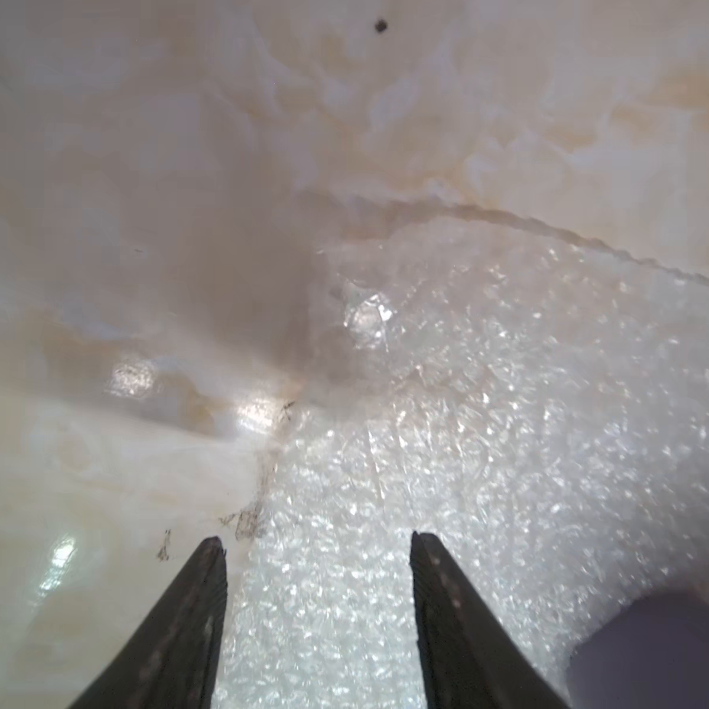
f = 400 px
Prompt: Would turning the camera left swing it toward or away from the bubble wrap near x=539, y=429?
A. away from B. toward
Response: A

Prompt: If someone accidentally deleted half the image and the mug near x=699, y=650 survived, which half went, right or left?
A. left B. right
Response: A

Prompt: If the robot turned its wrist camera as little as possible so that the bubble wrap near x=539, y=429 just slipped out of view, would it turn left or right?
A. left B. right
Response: A

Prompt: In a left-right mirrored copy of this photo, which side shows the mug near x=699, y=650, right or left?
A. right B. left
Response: B

